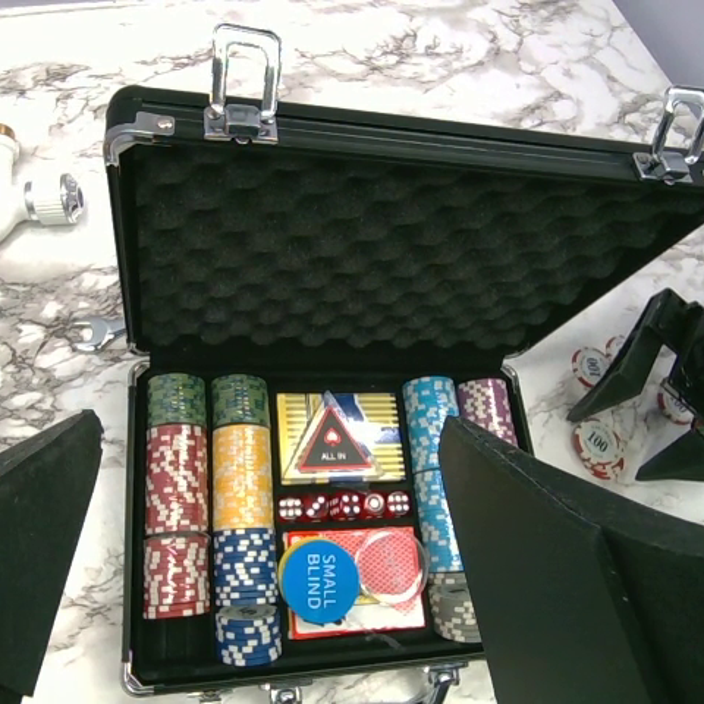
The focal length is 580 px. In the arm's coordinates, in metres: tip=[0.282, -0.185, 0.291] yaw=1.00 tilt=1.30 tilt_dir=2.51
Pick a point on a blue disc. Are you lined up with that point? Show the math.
Blue disc: at (320, 572)
Where the gripper would land if lowered straight down: (202, 538)
Offset right in the picture ≈ 0.076 m
Offset up in the picture ≈ -0.019 m
Picture right, in the arm's axes = (cos(yaw), sin(yaw)) = (cos(1.00), sin(1.00)) = (0.540, 0.841)
Picture up, in the arm's axes = (-sin(yaw), cos(yaw)) = (-0.841, 0.540)
Move = offset right × picture right + offset up × picture up = 0.076 × (0.540, 0.841) + (-0.019) × (-0.841, 0.540) = (0.057, 0.054) m
Goal = tip + move = (0.282, -0.185) + (0.057, 0.054) = (0.339, -0.131) m
Length of the move = √(0.057² + 0.054²) = 0.079 m
Lined up (within 0.02 m)? 0.079 ≥ 0.02, so no
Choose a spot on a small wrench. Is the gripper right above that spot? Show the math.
Small wrench: at (104, 330)
Where the gripper would land if lowered straight down: (202, 538)
Offset right in the picture ≈ -0.080 m
Offset up in the picture ≈ 0.153 m
Picture right, in the arm's axes = (cos(yaw), sin(yaw)) = (cos(1.00), sin(1.00)) = (0.540, 0.841)
Picture up, in the arm's axes = (-sin(yaw), cos(yaw)) = (-0.841, 0.540)
Move = offset right × picture right + offset up × picture up = -0.080 × (0.540, 0.841) + 0.153 × (-0.841, 0.540) = (-0.172, 0.015) m
Goal = tip + move = (0.282, -0.185) + (-0.172, 0.015) = (0.110, -0.170) m
Length of the move = √((-0.172)² + 0.015²) = 0.173 m
Lined up (within 0.02 m)? 0.173 ≥ 0.02, so no
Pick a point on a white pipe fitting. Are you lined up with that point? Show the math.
White pipe fitting: at (52, 201)
Where the gripper would land if lowered straight down: (202, 538)
Offset right in the picture ≈ -0.128 m
Offset up in the picture ≈ 0.240 m
Picture right, in the arm's axes = (cos(yaw), sin(yaw)) = (cos(1.00), sin(1.00)) = (0.540, 0.841)
Picture up, in the arm's axes = (-sin(yaw), cos(yaw)) = (-0.841, 0.540)
Move = offset right × picture right + offset up × picture up = -0.128 × (0.540, 0.841) + 0.240 × (-0.841, 0.540) = (-0.271, 0.022) m
Goal = tip + move = (0.282, -0.185) + (-0.271, 0.022) = (0.011, -0.163) m
Length of the move = √((-0.271)² + 0.022²) = 0.272 m
Lined up (within 0.02 m)? 0.272 ≥ 0.02, so no
